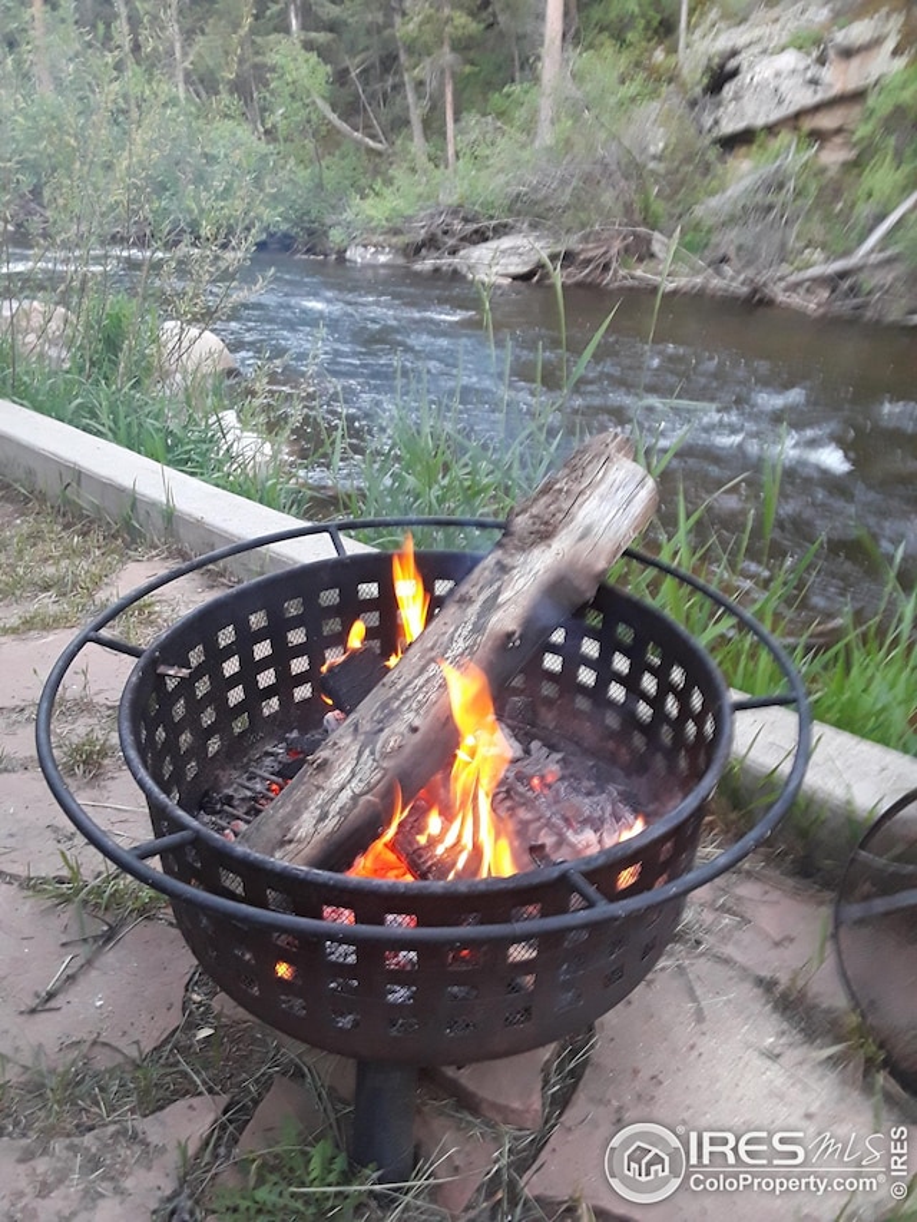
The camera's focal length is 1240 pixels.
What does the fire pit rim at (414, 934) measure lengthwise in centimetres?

67.9 centimetres

